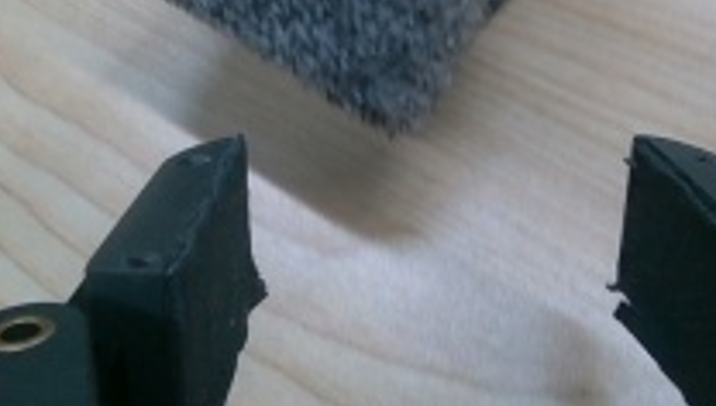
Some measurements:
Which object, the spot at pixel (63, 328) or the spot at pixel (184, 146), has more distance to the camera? That would be the spot at pixel (184, 146).
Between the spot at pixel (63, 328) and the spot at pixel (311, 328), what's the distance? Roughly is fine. 0.08m
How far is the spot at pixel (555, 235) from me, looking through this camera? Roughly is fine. Close to 0.14m.
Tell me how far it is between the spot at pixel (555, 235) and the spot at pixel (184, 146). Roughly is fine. Estimated: 0.08m.
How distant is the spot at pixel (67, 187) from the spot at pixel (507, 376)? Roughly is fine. 0.10m or so.
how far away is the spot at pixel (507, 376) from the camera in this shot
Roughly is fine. The depth is 0.13m.
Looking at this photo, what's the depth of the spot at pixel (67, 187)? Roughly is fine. The depth is 0.16m.
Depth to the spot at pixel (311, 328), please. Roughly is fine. Approximately 0.14m.
